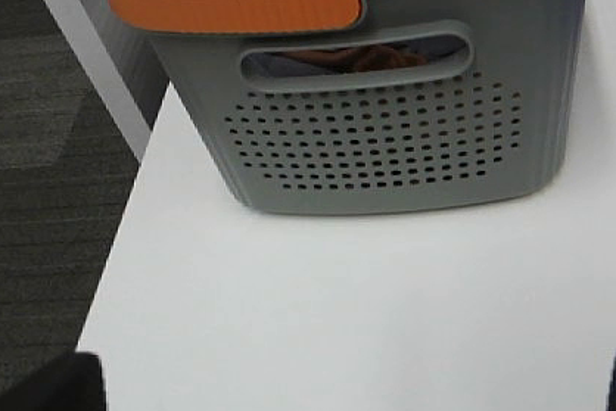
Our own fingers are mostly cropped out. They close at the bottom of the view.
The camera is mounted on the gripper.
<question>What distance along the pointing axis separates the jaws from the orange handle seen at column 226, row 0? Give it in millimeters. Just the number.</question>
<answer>243</answer>
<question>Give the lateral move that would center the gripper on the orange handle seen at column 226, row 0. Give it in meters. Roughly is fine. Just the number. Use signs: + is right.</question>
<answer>-0.06</answer>
